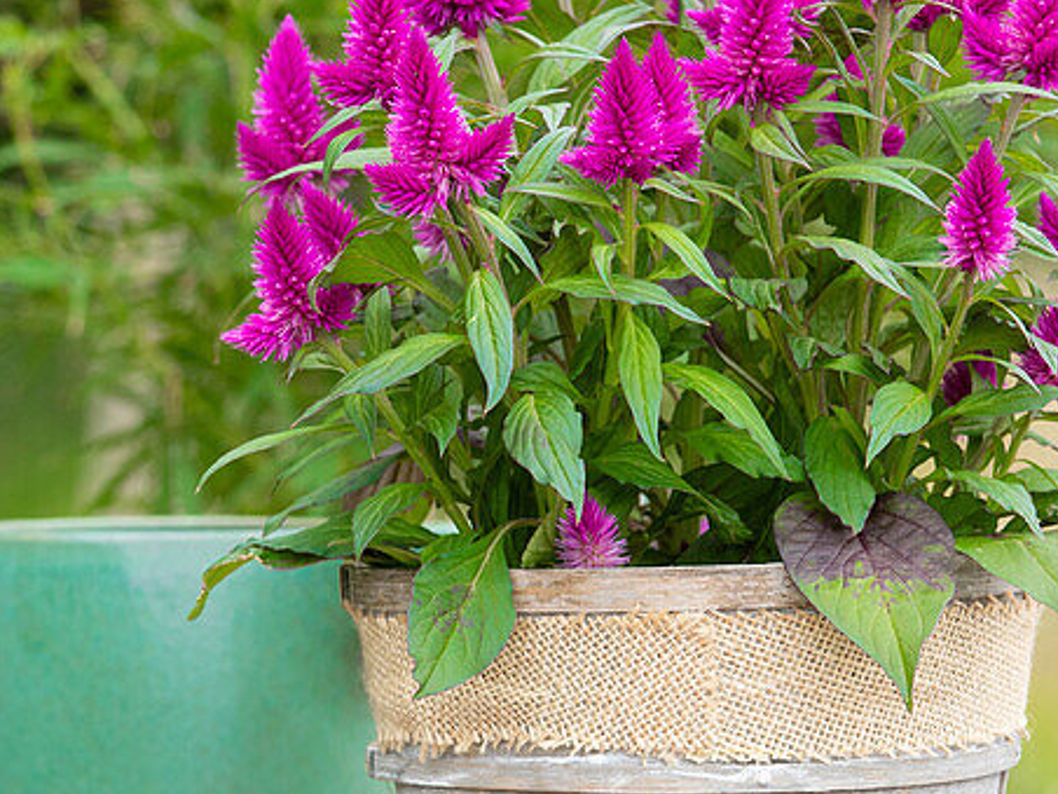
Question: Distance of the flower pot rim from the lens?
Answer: Estimated at 837 mm.

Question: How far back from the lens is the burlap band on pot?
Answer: Maybe 837 mm.

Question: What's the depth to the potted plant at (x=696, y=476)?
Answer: It's roughly 878 mm from the lens.

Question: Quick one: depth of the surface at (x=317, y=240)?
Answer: The camera is 837 mm from the surface at (x=317, y=240).

